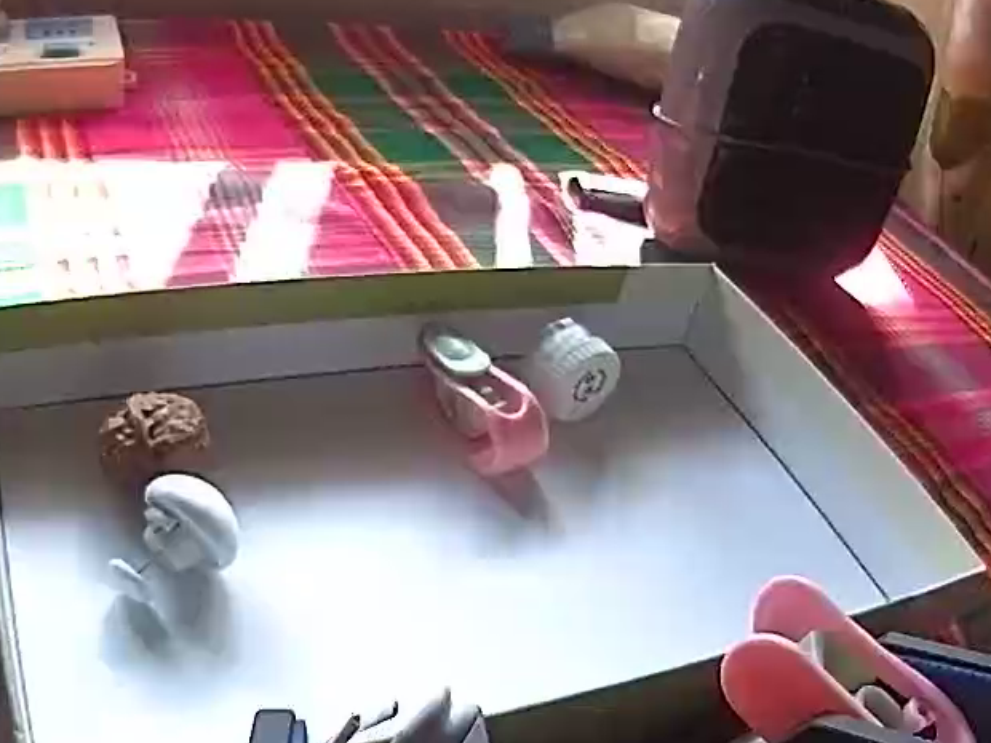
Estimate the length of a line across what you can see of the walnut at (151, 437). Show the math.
Actual span: about 2.7 cm
Opposite edges: (101, 456), (205, 418)
Span in the image = sqrt((205 - 101)^2 + (456 - 418)^2) = 111 px
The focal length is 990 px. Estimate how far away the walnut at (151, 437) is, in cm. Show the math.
Depth = focal length * actual span / span in the image = 990 * 2.7 / 111 = 24.1 cm
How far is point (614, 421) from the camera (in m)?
0.304
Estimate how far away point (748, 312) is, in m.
0.306
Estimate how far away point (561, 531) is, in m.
0.265
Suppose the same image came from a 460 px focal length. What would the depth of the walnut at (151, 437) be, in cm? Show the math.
Depth = focal length * actual span / span in the image = 460 * 2.7 / 111 = 11.2 cm
